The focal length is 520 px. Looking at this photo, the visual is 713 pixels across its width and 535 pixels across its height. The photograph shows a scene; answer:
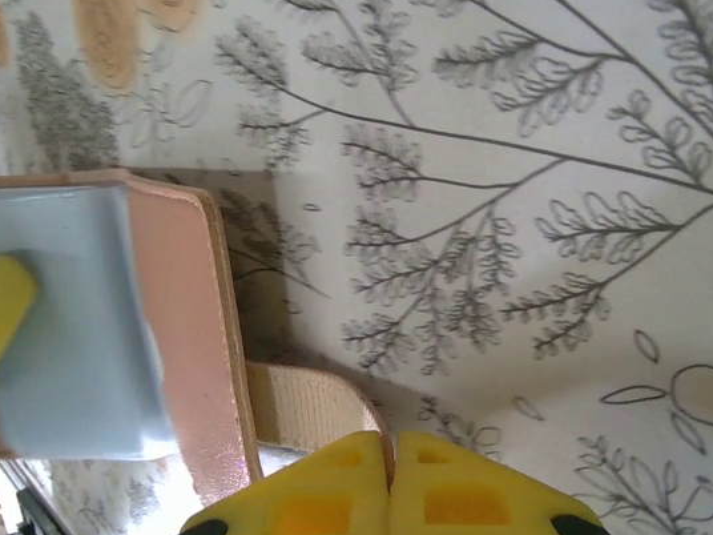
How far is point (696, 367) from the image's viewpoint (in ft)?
0.217

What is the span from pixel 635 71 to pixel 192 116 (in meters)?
0.106

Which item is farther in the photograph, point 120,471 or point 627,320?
point 120,471

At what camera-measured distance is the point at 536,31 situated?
0.069m

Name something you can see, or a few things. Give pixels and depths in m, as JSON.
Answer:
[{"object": "tan credit card", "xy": [301, 401], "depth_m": 0.124}]

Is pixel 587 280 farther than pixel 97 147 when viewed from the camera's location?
No

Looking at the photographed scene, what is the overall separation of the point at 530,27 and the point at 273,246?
75mm

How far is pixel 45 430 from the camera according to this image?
189 millimetres

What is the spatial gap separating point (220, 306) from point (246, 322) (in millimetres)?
21

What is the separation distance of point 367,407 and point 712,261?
0.070 meters

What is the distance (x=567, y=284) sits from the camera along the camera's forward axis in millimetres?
76

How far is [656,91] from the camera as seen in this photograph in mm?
61

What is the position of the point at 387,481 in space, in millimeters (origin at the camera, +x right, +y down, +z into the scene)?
(4, 30, 73)

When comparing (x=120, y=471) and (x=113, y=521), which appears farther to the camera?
(x=113, y=521)

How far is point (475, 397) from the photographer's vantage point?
0.094 m

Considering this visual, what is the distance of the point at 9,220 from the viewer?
16.6cm

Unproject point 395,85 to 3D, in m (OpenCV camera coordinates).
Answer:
(0.007, -0.031, 0.087)

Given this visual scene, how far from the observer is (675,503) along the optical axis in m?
0.073
